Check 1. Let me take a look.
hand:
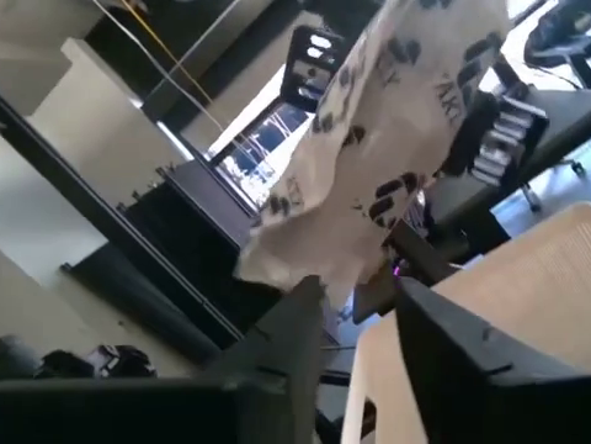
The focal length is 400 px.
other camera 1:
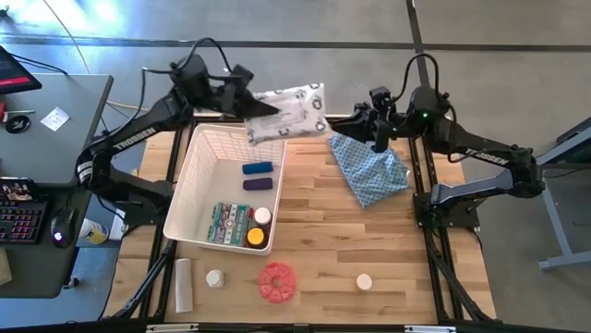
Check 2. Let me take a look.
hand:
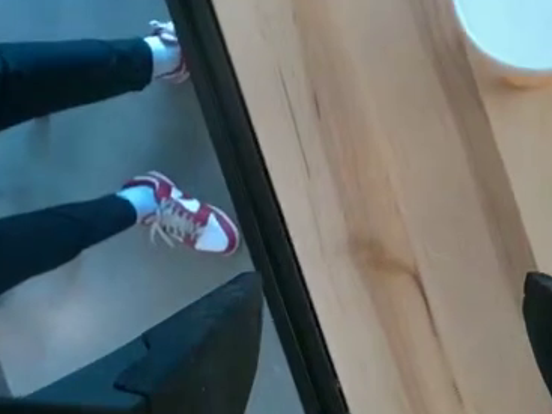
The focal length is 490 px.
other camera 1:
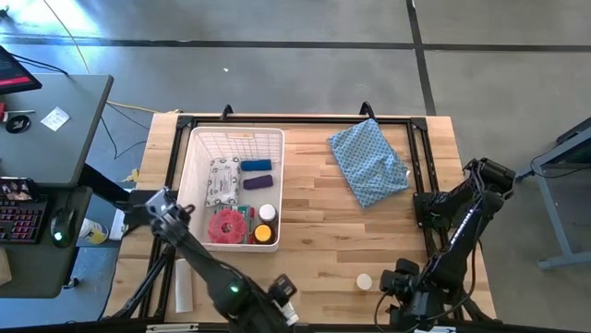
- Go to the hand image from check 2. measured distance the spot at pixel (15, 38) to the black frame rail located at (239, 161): 1.55 m
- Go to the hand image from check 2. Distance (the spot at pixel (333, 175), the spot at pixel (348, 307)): 0.06 m
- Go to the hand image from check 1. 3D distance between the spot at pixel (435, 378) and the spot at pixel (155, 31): 4.00 m
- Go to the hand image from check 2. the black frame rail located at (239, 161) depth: 0.22 m
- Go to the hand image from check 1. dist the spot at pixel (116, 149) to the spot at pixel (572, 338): 3.68 m
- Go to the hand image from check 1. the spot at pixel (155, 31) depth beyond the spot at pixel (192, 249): 0.52 m
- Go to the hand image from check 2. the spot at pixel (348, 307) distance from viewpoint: 0.21 m
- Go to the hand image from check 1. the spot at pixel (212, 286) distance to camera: 3.02 m
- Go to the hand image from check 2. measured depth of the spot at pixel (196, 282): 1.27 m
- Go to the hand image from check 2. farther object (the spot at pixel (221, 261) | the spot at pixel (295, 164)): the spot at pixel (221, 261)
